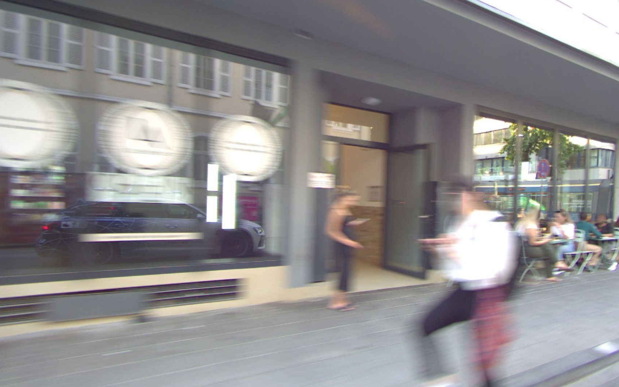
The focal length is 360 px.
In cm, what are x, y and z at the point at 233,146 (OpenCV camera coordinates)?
(-94, -55, 451)

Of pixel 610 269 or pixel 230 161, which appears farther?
pixel 610 269

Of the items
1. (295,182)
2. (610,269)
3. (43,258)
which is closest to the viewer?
(43,258)

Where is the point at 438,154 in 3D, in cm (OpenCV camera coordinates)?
(249, -72, 683)

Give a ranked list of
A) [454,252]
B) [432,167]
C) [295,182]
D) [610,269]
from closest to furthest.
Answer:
[454,252] → [295,182] → [432,167] → [610,269]

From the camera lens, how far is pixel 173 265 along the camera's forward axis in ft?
33.4

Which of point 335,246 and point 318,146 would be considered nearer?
point 335,246

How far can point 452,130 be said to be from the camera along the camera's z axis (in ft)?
21.5

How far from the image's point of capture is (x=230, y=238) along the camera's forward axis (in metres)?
7.21

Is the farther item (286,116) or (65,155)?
(286,116)

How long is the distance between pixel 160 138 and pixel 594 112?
9.46m

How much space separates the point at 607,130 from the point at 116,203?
11.1 metres

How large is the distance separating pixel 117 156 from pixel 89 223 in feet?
2.42

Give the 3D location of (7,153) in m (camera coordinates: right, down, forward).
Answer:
(-2.85, -0.36, 3.49)

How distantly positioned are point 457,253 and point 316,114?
12.5ft

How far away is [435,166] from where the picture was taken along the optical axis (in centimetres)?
690

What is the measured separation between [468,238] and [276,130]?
340cm

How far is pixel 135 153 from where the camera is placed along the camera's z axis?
4.00 m

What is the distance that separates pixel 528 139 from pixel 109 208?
33962mm

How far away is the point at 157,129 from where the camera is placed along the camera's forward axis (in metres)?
4.11

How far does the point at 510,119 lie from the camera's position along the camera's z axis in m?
7.20

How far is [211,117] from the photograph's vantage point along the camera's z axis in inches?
354

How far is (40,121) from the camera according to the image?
11.8 ft
